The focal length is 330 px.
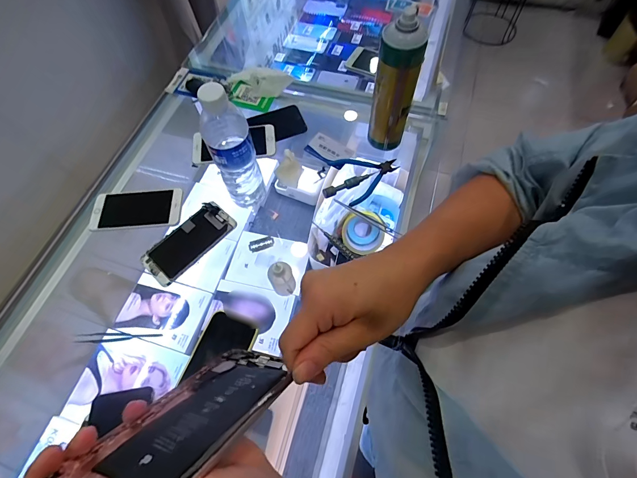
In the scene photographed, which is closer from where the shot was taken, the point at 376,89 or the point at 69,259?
the point at 376,89

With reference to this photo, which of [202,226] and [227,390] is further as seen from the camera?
[202,226]

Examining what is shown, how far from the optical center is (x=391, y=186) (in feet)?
2.62

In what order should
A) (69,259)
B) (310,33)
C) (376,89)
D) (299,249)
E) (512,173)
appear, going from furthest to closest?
(299,249) → (310,33) → (69,259) → (376,89) → (512,173)

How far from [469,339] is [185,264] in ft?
1.44

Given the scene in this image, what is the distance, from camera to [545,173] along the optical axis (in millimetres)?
279

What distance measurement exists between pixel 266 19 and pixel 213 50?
1.851ft

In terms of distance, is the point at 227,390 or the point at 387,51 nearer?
the point at 227,390

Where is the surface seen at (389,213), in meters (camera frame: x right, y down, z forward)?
(0.176, -0.062, 0.804)

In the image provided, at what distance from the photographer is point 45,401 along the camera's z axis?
2.069 feet

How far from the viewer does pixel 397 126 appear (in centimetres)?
56.2

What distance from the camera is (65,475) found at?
17.6 centimetres

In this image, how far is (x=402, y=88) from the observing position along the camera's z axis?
19.24 inches

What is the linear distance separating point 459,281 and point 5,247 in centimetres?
163.7

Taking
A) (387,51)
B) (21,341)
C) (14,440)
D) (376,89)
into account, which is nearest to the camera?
(387,51)

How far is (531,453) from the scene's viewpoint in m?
0.17

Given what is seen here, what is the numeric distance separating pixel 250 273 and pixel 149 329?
0.24m

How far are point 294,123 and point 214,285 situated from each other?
0.40 meters

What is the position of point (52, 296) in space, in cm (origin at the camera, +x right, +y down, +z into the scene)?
(-59.5, 12.9, 73.0)

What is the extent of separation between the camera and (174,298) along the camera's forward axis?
0.73m

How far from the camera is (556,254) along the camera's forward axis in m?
0.19

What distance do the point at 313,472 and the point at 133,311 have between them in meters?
0.50

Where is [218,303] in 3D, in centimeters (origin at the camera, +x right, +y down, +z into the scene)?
(-22.1, 14.2, 71.8)
